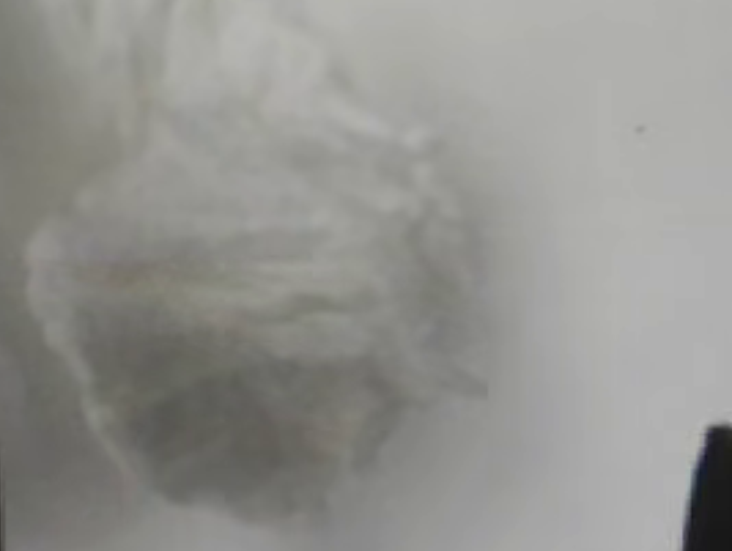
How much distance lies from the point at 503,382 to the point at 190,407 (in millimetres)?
47

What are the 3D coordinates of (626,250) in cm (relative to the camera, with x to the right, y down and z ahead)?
(3.6, -0.3, 18.6)

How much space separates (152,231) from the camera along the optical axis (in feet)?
0.483

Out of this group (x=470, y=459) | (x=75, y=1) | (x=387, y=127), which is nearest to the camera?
(x=75, y=1)

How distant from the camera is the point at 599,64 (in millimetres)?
170

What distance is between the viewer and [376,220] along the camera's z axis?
16.3 centimetres

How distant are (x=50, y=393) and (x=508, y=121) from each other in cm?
6.4

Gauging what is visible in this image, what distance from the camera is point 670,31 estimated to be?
0.174 meters

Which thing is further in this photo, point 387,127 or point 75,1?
point 387,127

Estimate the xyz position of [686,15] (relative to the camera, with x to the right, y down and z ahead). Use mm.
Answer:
(41, -34, 174)

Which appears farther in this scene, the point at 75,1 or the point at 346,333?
the point at 346,333

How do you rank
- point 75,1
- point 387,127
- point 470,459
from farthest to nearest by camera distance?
point 470,459, point 387,127, point 75,1

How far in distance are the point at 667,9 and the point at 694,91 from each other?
1.4cm

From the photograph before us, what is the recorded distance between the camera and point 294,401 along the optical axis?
16.4cm

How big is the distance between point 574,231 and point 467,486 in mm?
39

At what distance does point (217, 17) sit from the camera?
0.142m

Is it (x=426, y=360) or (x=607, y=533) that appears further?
(x=607, y=533)

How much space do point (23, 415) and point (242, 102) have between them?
4.3 cm

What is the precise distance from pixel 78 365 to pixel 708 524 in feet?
0.232

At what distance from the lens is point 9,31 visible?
0.434 ft

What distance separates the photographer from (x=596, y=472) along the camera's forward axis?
200 millimetres

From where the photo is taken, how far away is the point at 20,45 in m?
0.133

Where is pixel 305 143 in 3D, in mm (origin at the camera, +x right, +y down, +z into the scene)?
(-7, -15, 154)
